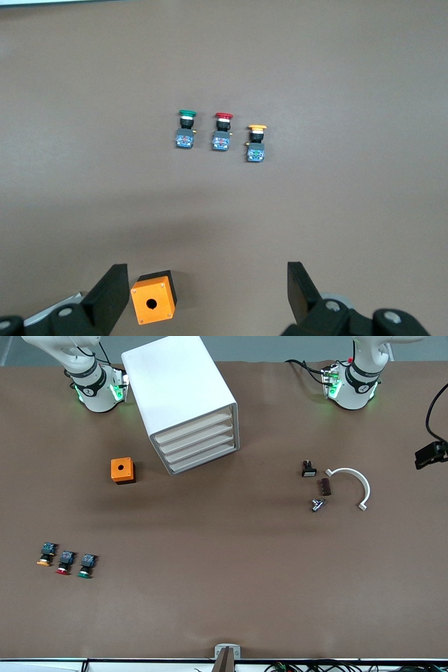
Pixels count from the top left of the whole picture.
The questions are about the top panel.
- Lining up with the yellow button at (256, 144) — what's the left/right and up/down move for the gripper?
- Right by 8 cm, up by 6 cm
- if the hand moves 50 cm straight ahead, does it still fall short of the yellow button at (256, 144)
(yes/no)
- No
